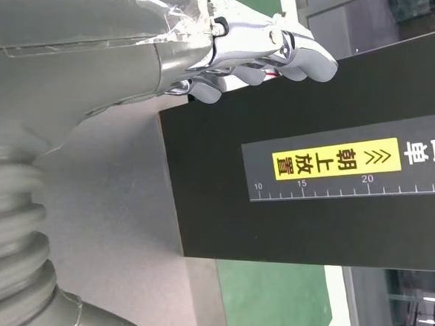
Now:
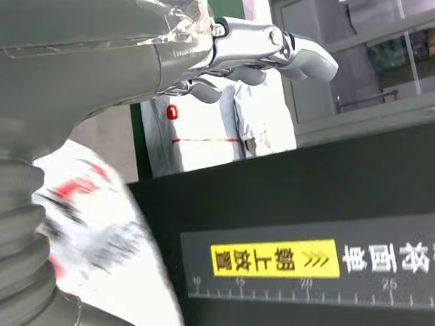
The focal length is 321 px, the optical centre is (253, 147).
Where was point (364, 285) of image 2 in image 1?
[425, 176]
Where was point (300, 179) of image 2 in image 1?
[364, 84]
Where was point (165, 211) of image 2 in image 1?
[225, 126]
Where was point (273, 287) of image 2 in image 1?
[335, 185]
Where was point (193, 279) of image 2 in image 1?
[254, 186]
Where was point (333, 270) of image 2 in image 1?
[394, 165]
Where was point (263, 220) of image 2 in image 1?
[325, 125]
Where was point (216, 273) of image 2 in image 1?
[278, 178]
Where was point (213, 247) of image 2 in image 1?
[275, 155]
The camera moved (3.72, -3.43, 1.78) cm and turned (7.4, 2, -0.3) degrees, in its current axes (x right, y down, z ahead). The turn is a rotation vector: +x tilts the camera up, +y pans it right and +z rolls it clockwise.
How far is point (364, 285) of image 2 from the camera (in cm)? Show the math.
In image 1: (425, 176)
Lens distortion: small
Corrected for the turn = (425, 176) rotated by (-7.4, -2, 0.3) degrees = (414, 218)
Shift in y = 218 − 285 = -67 px
Pixels from centre = 218 − 147 = 71 px
Depth = (focal length × move down − pixels from centre × move ahead) / shift = (321 × (-3.43) − 71 × 1.78) / (-67) = (-1101.03 − 126.38) / (-67) = -1227.41 / (-67) = 18.3 cm
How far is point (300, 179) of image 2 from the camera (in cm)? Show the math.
In image 1: (364, 84)
Lens distortion: small
Corrected for the turn = (364, 84) rotated by (-7.4, -2, 0.3) degrees = (350, 127)
Shift in y = 127 − 179 = -52 px
Pixels from centre = 127 − 147 = -20 px
Depth = (focal length × move down − pixels from centre × move ahead) / shift = (321 × (-3.43) − (-20) × 1.78) / (-52) = (-1101.03 − (-35.6)) / (-52) = -1065.43 / (-52) = 20.5 cm
